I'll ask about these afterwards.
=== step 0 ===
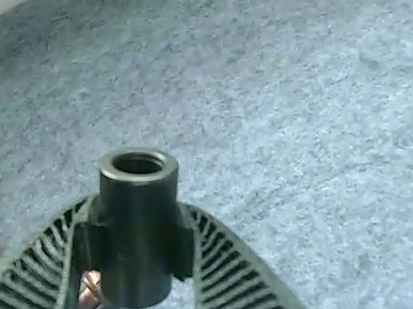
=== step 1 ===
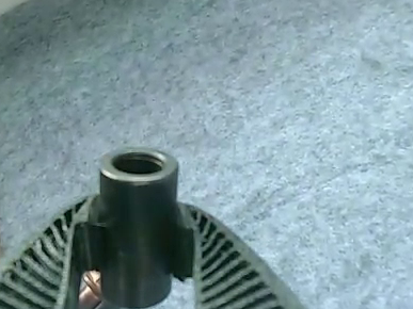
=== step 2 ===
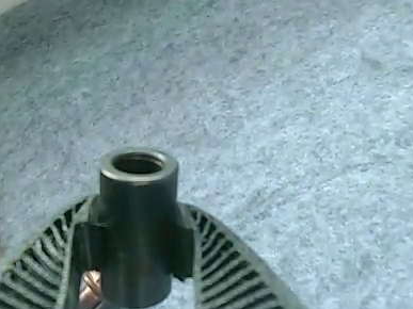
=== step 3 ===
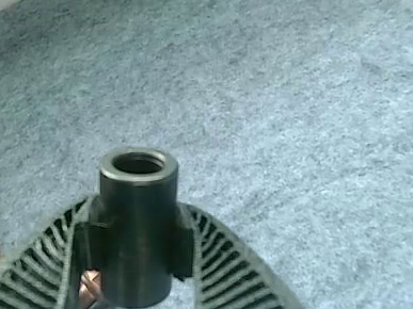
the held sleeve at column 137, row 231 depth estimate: 109 mm.
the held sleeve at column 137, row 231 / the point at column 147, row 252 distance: 6 mm.
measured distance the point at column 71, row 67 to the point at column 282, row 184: 181 mm.
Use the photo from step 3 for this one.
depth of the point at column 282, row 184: 225 mm.
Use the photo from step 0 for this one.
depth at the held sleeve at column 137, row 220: 103 mm.
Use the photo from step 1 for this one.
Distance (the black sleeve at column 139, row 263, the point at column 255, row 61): 190 mm.
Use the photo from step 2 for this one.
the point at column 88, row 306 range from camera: 206 mm.
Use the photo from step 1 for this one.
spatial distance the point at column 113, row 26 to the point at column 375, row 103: 196 mm.
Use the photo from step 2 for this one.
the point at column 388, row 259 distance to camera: 191 mm.
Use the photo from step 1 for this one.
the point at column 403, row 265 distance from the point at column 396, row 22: 136 mm.
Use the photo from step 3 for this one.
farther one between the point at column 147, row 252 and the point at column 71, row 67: The point at column 71, row 67.
